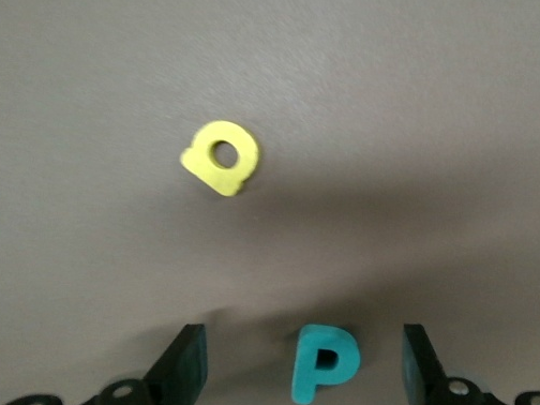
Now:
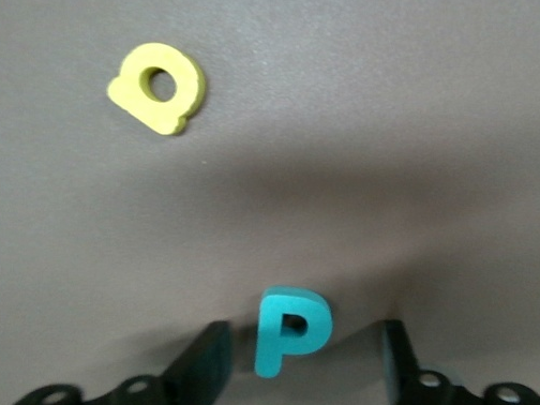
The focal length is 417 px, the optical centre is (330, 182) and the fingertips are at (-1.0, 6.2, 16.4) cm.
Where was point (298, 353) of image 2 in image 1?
[330, 383]
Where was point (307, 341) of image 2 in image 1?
[339, 372]
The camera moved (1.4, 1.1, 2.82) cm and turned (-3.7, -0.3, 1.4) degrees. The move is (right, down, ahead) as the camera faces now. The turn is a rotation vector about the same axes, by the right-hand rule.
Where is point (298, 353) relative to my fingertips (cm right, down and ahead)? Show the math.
Match in image 1: (330, 383)
Lens distortion: small
Without the rotation = (330, 383) rotated by (3.7, 0.3, -1.4) degrees = (337, 351)
Parallax in x = 337 - 298 = 39 px
Pixels from centre = 337 - 330 = 7 px
Depth = (focal length * move right - pixels from centre * move ahead) / parallax = (417 * 1.4 - 7 * 2.82) / 39 = (583.8 - 19.74) / 39 = 564.06 / 39 = 14.5 cm
Right of the camera = (x - centre x) * depth / focal length = (298 - 330) * 14.5 / 417 = -1.1 cm
Down from the camera = (y - centre y) * depth / focal length = (353 - 182) * 14.5 / 417 = 5.9 cm
Offset = (right, down, depth) - fingertips = (-1.1, 5.9, 14.5) - (-1.0, 6.2, 16.4) = (-0.1, -0.3, -1.9) cm
Between the fingers? yes
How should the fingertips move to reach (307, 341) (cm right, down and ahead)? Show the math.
Match in image 1: (339, 372)
Lens distortion: small
Without the rotation = (339, 372) rotated by (3.7, 0.3, -1.4) degrees = (345, 340)
Parallax in x = 345 - 307 = 38 px
Pixels from centre = 345 - 330 = 15 px
Depth = (focal length * move right - pixels from centre * move ahead) / parallax = (417 * 1.4 - 15 * 2.82) / 38 = (583.8 - 42.3) / 38 = 541.5 / 38 = 14.2 cm
Right of the camera = (x - centre x) * depth / focal length = (307 - 330) * 14.2 / 417 = -0.8 cm
Down from the camera = (y - centre y) * depth / focal length = (341 - 182) * 14.2 / 417 = 5.4 cm
Offset = (right, down, depth) - fingertips = (-0.8, 5.4, 14.2) - (-1.0, 6.2, 16.4) = (0.2, -0.8, -2.2) cm
Between the fingers? yes
